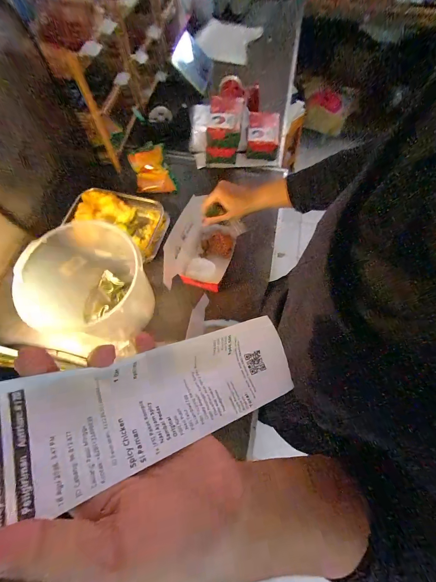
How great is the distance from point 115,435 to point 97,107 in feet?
2.981

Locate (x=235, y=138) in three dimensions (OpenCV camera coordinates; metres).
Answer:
(0.058, -0.514, 0.829)

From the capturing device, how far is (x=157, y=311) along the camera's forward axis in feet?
2.217

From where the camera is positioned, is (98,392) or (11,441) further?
(98,392)

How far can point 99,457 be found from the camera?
5.72 inches

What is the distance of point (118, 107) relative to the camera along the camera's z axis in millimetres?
788

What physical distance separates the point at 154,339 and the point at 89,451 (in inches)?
20.76

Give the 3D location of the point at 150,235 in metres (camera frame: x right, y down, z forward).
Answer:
(-0.211, -0.174, 0.765)

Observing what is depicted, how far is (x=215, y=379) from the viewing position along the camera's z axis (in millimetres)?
213

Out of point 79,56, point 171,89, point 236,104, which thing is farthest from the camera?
point 171,89

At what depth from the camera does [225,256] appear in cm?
72.7

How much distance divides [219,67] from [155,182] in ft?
2.184

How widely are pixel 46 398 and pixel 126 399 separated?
0.158ft

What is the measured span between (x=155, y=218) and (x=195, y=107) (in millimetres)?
499

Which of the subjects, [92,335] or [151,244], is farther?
[151,244]

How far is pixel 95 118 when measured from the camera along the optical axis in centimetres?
69.3

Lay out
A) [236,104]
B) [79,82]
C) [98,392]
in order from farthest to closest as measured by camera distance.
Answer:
[236,104] → [79,82] → [98,392]

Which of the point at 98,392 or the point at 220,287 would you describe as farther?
the point at 220,287

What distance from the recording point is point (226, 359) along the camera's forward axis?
228 mm

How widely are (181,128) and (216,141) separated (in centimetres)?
21.8

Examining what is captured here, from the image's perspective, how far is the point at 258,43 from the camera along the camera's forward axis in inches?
47.39

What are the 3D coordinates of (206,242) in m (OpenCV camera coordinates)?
(-0.034, -0.142, 0.720)

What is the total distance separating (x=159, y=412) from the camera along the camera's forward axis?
6.93 inches
